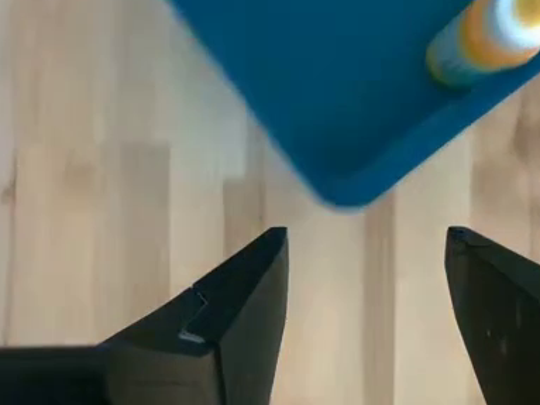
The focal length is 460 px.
Q1. Where should a robot be, left or right of the yellow-tipped bottle seen at (x=506, y=26), to push it away from the side edge of the picture it's nearest?
A1. right

Q2. To separate the yellow-tipped bottle seen at (x=506, y=26) from the gripper, is it good advice to move the yellow-tipped bottle seen at (x=506, y=26) toward the camera image's left?
A2. no

